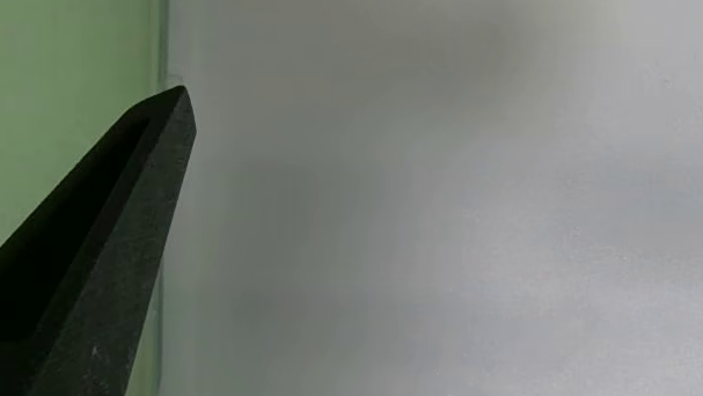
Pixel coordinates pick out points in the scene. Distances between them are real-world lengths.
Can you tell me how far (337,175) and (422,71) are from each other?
0.151ft

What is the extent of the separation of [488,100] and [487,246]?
5.0 centimetres

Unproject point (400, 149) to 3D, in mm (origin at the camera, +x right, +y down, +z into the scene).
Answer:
(17, -17, 257)

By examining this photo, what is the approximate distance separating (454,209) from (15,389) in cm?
19.8

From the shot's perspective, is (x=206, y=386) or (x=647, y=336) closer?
(x=647, y=336)

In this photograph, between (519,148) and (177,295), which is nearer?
(519,148)

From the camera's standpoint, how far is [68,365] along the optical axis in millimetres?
78

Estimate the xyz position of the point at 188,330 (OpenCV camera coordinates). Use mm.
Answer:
(-57, 46, 273)

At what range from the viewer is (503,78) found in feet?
0.820

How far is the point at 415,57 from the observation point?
0.832 ft

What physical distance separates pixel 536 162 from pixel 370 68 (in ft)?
0.214

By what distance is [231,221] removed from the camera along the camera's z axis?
26.8cm

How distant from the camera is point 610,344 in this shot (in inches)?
9.89

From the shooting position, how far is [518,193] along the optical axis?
0.252 meters

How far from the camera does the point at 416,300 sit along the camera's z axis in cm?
26.0

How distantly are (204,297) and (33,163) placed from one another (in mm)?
77

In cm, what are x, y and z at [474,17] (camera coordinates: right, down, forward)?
(4.2, -6.1, 25.0)

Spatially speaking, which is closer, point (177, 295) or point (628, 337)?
point (628, 337)

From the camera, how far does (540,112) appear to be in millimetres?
249

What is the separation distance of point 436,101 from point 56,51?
0.441ft

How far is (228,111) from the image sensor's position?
0.868ft
